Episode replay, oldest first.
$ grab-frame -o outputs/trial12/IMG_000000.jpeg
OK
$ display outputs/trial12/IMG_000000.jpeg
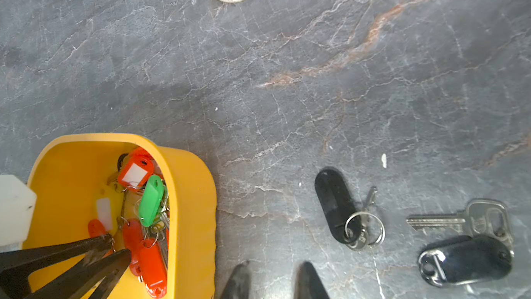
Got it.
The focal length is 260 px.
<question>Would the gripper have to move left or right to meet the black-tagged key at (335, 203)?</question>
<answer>Right.</answer>
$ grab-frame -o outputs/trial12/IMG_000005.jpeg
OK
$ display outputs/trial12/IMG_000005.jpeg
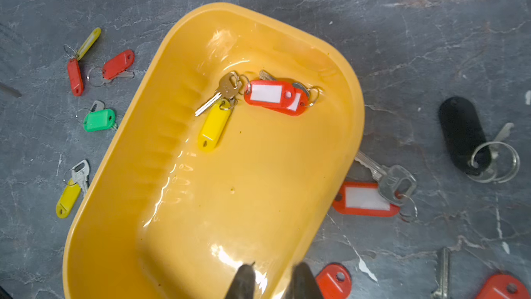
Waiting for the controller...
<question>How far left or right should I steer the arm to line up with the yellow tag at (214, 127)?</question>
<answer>2.2 inches left.</answer>
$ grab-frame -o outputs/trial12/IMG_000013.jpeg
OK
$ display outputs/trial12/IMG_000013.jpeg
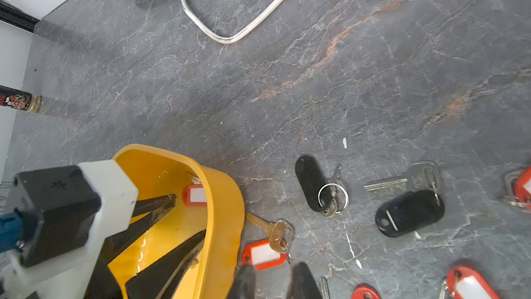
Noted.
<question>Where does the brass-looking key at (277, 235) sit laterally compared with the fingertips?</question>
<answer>0.1 inches right.</answer>
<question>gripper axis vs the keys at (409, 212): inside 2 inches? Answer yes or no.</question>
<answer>No.</answer>
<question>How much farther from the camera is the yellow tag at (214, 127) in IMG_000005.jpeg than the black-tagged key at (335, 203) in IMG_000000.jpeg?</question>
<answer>2.2 inches.</answer>
